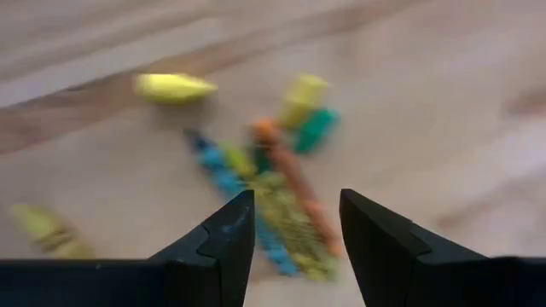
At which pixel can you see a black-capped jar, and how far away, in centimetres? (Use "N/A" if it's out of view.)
N/A

At which pixel can you see the green stub, and how far away, in centimetres? (Use "N/A" if it's out of view.)
(315, 129), 13.0 centimetres

Find a yellow stub. Give the pixel, then the depth in centimetres. (Use "N/A" if it's out of view.)
(173, 87), 10.8 centimetres

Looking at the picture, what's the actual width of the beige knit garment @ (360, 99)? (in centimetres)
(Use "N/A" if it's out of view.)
N/A

